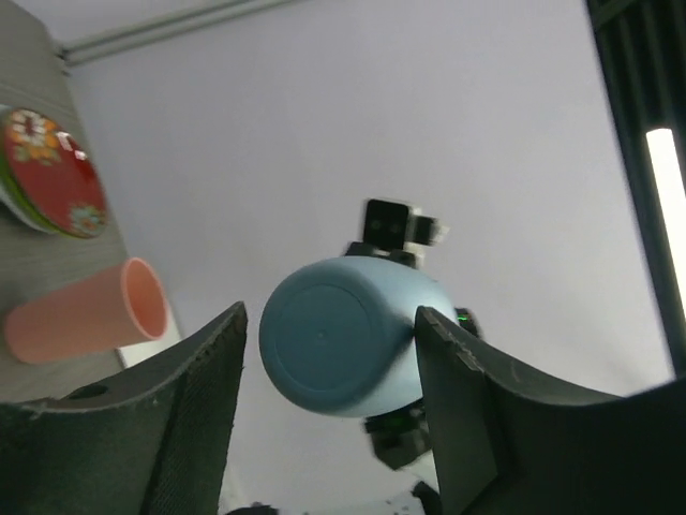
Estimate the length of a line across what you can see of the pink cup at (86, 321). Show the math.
True span ≈ 7.0 cm
Opposite edges: (77, 283), (93, 352)
Span in pixels = sqrt((93 - 77)^2 + (352 - 283)^2) = 71 px
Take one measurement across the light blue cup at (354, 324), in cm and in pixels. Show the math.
True span ≈ 6.1 cm
Opposite edges: (316, 412), (383, 259)
Span in pixels = sqrt((383 - 316)^2 + (412 - 259)^2) = 167 px
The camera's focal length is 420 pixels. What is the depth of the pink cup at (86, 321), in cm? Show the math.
Distance from the camera = focal length * true span / span in pixels = 420 * 7.0 / 71 = 41.4 cm
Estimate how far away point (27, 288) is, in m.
0.440
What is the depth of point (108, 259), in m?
0.628
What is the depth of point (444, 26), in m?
0.769
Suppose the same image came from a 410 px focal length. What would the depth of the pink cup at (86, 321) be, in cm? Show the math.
Distance from the camera = focal length * true span / span in pixels = 410 * 7.0 / 71 = 40.4 cm
